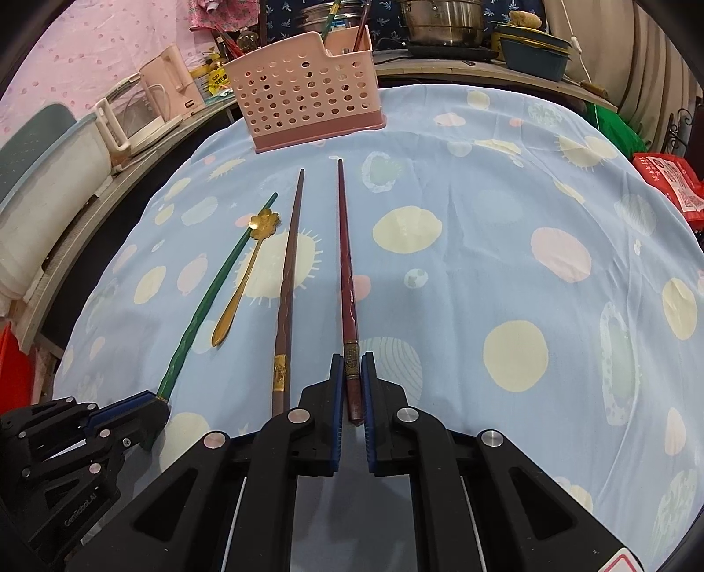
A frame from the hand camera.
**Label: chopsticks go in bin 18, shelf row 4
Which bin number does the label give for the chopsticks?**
Bin 18

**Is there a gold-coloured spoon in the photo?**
Yes, there is

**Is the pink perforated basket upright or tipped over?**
Upright

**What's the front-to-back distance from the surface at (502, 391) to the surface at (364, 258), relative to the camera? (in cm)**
6.3

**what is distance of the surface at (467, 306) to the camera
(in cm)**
13.4

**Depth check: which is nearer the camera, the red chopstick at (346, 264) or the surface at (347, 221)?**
red chopstick at (346, 264)

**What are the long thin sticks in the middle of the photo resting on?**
They are on a table covered with a light blue cloth with pale spots.

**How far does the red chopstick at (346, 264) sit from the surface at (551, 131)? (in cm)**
28.8

